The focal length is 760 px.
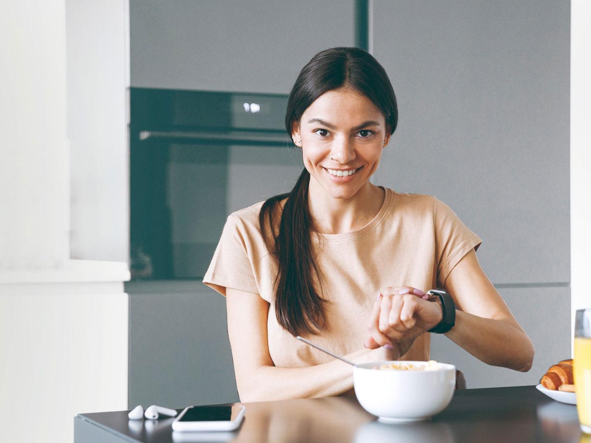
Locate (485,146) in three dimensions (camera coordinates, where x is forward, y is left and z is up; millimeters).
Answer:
(2479, -622, 245)

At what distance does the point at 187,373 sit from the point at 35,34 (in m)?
1.00

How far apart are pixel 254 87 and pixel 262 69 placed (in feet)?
0.19

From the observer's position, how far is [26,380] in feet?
6.46

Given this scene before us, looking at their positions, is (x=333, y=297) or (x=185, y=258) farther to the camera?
(x=185, y=258)

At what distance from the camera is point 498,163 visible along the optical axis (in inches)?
98.3

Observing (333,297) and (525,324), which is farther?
(525,324)

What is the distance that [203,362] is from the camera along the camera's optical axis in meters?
2.12

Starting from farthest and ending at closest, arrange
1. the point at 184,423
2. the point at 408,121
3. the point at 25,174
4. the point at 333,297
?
1. the point at 408,121
2. the point at 25,174
3. the point at 333,297
4. the point at 184,423

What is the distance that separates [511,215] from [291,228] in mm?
1126

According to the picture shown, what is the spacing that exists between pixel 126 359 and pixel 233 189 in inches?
21.9

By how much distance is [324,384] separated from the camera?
50.8 inches

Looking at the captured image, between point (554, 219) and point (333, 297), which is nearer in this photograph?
point (333, 297)

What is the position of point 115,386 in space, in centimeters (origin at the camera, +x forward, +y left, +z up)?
(204, 48, -44)

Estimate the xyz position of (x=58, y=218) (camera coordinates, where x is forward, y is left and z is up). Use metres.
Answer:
(2.05, 0.63, 0.01)

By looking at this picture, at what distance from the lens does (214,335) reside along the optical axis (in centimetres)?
213

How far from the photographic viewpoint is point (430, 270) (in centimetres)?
164

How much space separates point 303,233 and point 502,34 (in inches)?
50.6

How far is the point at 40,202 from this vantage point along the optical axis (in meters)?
2.03

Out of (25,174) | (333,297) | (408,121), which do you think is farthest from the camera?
(408,121)

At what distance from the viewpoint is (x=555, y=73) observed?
2.59 m

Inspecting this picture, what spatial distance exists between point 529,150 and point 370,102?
1.14 metres

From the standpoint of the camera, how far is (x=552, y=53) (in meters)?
2.59
